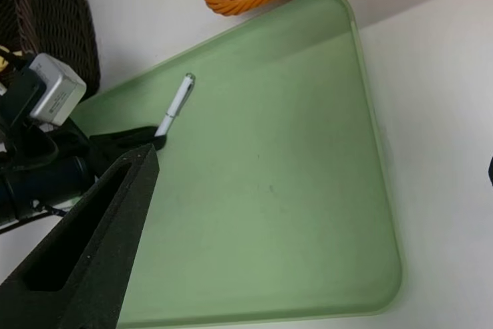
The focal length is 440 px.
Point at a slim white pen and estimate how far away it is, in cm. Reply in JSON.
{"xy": [188, 85], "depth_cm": 44.1}
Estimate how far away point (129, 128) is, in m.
0.487
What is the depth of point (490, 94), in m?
0.305
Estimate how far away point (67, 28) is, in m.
0.486
